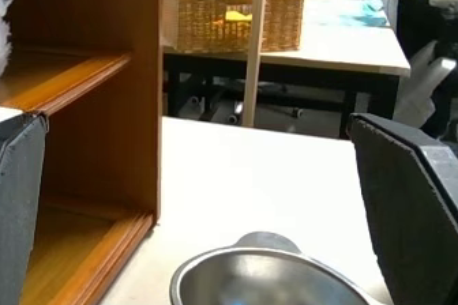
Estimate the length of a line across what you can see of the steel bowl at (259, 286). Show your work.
Real span ~ 12.4 cm
Edge pixels: (170, 288), (357, 285)
Apparent span = sqrt((357 - 170)**2 + (288 - 285)**2) = 187 px
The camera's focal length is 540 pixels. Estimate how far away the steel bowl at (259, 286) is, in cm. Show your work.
Depth = focal length * real span / apparent span = 540 * 12.4 / 187 = 35.8 cm
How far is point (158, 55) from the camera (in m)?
0.470
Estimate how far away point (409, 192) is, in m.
0.087
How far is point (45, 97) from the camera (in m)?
0.329
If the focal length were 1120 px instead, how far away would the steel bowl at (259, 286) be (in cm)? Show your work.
Depth = focal length * real span / apparent span = 1120 * 12.4 / 187 = 74.3 cm
